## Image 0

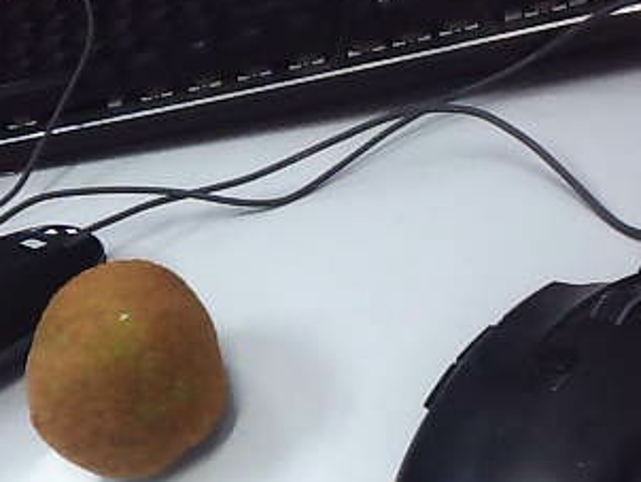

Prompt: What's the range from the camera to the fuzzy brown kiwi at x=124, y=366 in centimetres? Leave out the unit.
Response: 25.5

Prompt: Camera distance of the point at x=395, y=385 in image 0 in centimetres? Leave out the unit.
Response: 28.4

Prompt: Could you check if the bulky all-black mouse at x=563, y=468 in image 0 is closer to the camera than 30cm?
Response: Yes.

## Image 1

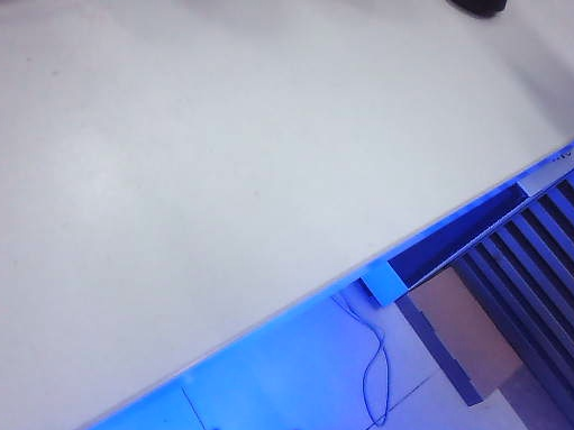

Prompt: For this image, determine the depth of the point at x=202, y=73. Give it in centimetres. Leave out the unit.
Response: 22.0

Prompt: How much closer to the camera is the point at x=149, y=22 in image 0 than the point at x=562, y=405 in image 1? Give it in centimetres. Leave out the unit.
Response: 68.1

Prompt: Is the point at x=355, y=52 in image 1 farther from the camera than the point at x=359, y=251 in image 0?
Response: No.

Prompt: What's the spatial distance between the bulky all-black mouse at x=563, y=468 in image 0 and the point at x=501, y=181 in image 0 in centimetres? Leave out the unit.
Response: 16.3

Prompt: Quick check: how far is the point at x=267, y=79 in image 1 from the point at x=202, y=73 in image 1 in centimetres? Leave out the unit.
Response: 3.0

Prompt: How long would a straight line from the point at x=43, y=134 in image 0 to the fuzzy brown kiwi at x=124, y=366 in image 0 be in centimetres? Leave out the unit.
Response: 21.1

